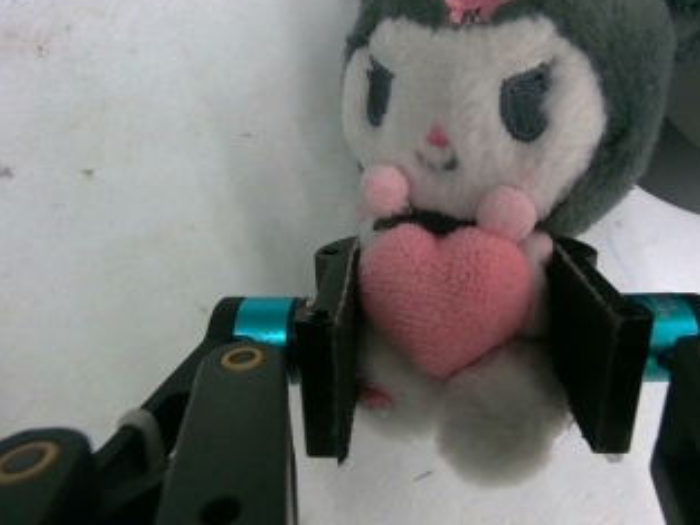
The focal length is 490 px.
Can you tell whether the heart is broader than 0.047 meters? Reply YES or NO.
NO
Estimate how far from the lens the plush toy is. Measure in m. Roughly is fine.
0.08 meters
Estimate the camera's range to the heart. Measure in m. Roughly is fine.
0.07 meters
